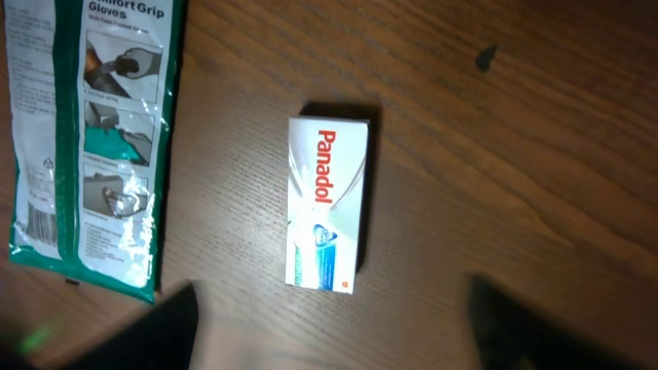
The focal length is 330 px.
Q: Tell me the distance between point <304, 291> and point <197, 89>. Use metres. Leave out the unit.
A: 0.175
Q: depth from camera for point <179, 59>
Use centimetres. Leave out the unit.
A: 23.3
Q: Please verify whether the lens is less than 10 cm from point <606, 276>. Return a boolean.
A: False
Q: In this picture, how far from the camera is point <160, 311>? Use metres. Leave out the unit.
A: 0.073
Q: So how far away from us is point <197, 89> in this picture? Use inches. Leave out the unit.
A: 9.4
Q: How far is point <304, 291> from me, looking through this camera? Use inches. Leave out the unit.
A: 10.7
